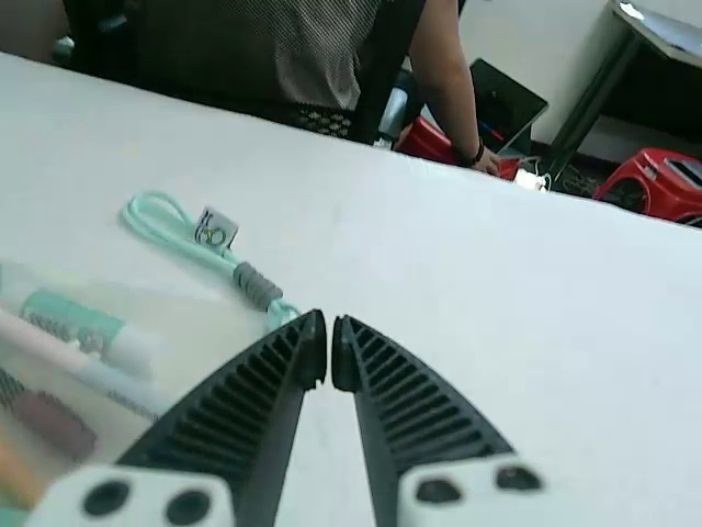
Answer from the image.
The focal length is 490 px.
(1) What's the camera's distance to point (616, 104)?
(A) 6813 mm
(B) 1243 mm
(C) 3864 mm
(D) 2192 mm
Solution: (D)
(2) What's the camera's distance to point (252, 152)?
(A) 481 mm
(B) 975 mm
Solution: (A)
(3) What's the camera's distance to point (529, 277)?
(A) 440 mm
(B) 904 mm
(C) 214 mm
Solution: (A)
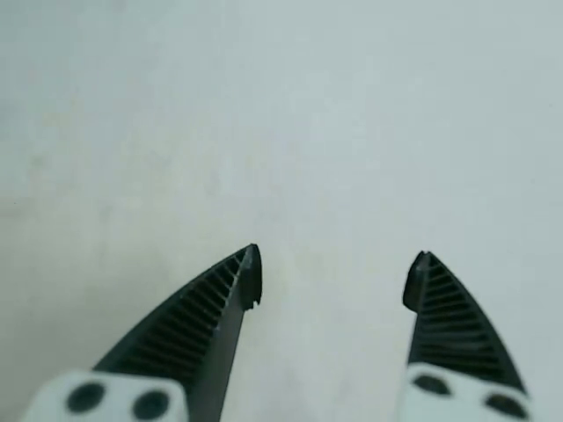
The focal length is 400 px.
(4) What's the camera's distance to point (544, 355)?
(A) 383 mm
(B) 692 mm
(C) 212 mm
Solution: (C)
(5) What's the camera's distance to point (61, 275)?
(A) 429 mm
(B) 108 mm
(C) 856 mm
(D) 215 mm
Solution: (D)
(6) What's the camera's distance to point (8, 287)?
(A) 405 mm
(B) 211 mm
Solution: (B)
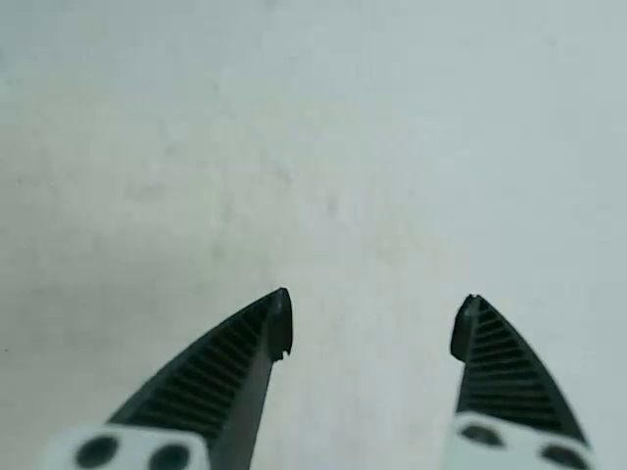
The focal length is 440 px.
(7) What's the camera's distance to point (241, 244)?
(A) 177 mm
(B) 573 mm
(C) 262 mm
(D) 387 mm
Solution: (C)
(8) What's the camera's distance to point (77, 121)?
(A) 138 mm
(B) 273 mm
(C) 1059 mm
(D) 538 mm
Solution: (B)
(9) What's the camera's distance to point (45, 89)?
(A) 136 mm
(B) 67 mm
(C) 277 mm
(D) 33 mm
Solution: (C)
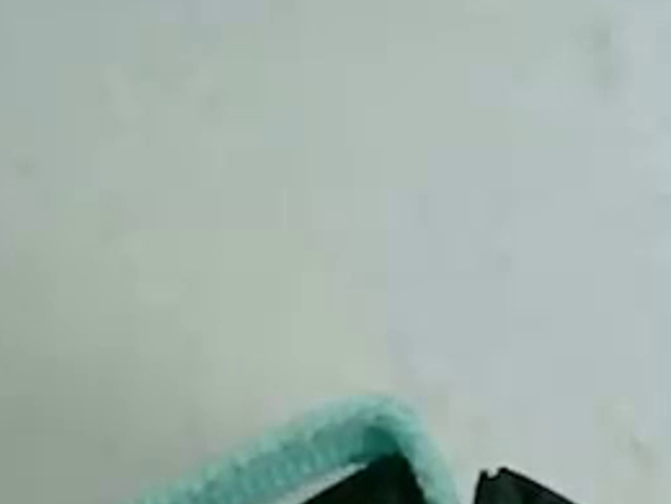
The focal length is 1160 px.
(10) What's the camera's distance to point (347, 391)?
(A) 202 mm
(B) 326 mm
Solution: (B)
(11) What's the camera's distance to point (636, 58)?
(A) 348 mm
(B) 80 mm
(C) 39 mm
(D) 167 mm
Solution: (A)
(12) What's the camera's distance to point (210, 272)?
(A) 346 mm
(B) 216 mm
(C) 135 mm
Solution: (A)
